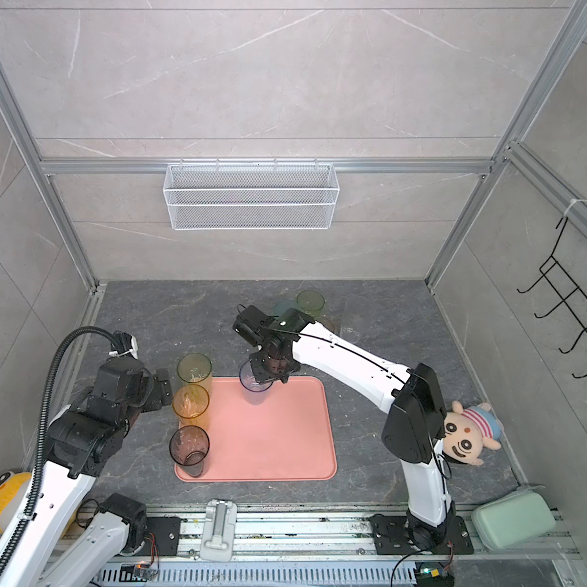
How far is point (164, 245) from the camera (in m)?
1.155
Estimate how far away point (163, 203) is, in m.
0.895
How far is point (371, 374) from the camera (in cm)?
52.8
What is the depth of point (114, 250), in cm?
117.2
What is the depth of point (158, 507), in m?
0.806
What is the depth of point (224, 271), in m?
1.247
